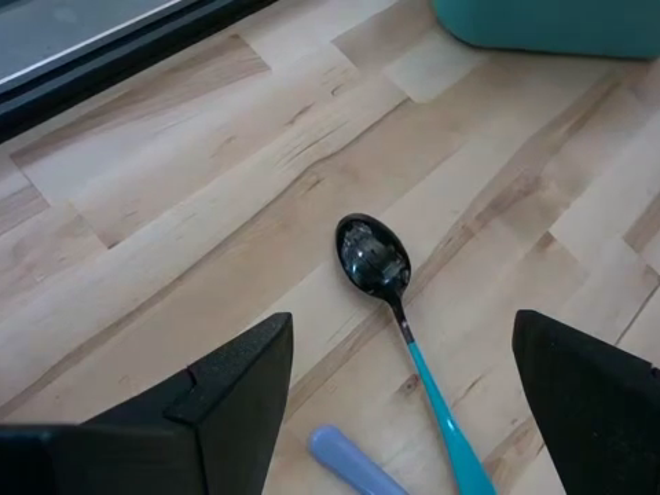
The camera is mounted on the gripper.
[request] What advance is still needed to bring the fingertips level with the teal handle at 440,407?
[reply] 118 mm.
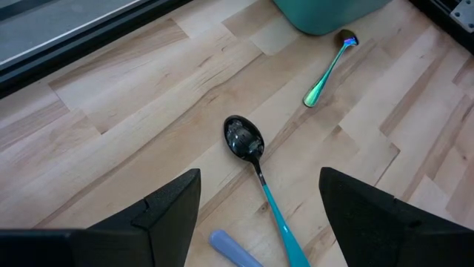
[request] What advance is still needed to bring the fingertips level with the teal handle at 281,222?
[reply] 117 mm.
